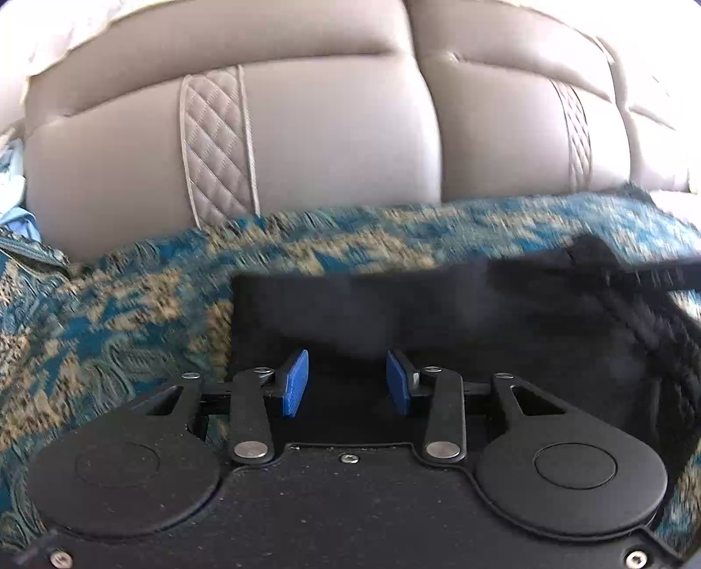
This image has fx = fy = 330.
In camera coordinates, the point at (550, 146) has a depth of 19.9 inches.
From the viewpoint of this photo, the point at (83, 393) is 6.6 inches away.
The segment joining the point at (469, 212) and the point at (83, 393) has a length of 18.3 inches.
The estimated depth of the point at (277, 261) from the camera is 12.3 inches.
